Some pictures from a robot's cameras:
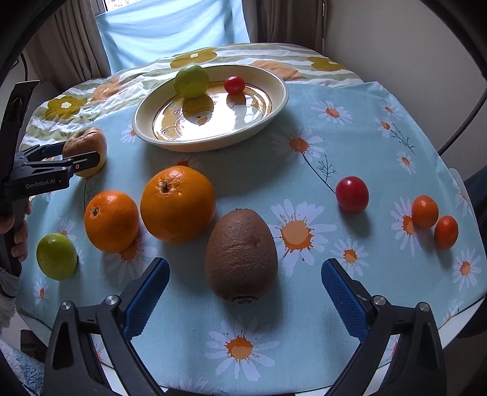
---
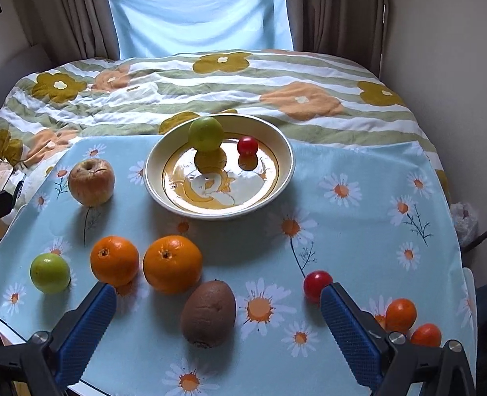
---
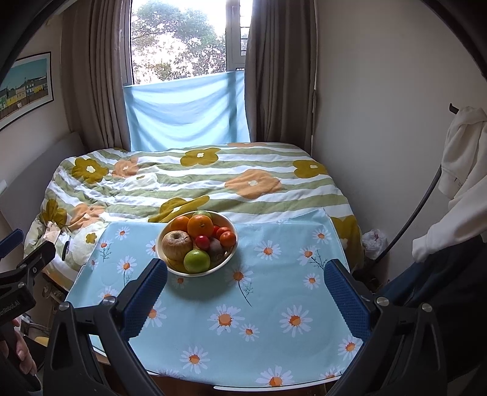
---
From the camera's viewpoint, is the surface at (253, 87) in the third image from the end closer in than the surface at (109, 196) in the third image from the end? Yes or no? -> no
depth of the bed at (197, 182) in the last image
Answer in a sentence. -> The camera's distance to the bed at (197, 182) in the last image comes out to 99.4cm.
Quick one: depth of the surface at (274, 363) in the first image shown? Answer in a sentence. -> From the lens, the surface at (274, 363) in the first image shown is about 10.2cm away.
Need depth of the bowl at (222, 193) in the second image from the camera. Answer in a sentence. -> In camera coordinates, the bowl at (222, 193) in the second image has a depth of 31.2cm.
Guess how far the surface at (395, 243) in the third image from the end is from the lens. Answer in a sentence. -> The camera's distance to the surface at (395, 243) in the third image from the end comes out to 13.6cm.
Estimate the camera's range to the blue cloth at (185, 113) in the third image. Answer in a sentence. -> The scene depth at the blue cloth at (185, 113) in the third image is 142.5cm.
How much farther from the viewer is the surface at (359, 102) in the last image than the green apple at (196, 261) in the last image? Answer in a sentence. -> Along the optical axis, the surface at (359, 102) in the last image is offset behind the green apple at (196, 261) in the last image by 41.3cm.
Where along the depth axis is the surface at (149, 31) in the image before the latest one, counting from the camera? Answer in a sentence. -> The camera is separated from the surface at (149, 31) in the image before the latest one by 123.7cm.
